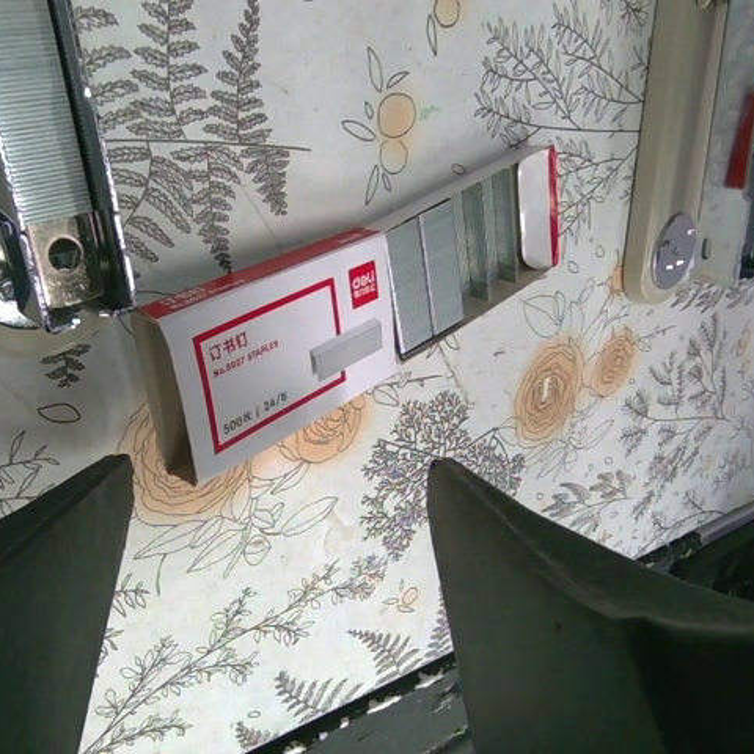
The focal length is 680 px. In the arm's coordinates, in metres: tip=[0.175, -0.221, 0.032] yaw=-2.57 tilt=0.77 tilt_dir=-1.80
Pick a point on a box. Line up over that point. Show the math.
Box: pixel (266, 344)
Spot straight below the gripper: (265, 458)
Gap right in the image ≈ 0.002 m
Gap up in the image ≈ 0.026 m
Image right, in the arm's axes = (cos(yaw), sin(yaw)) = (cos(-2.57), sin(-2.57)) = (-0.841, -0.541)
Image up, in the arm's axes = (-sin(yaw), cos(yaw)) = (0.541, -0.841)
Move = gap right × image right + gap up × image up = 0.002 × (-0.841, -0.541) + 0.026 × (0.541, -0.841) = (0.012, -0.023) m
Target = tip + move = (0.175, -0.221) + (0.012, -0.023) = (0.187, -0.244) m
Length of the move = √(0.012² + (-0.023)²) = 0.026 m
Lined up already (within 0.02 m)? 0.026 ≥ 0.02, so no
